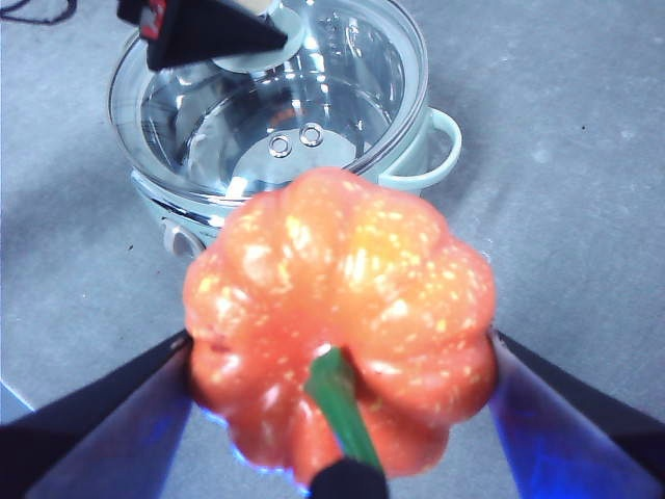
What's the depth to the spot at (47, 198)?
49.5 cm

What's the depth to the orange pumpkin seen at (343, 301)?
10.4 cm

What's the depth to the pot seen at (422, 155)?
35.2 cm

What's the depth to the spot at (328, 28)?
41.7 cm

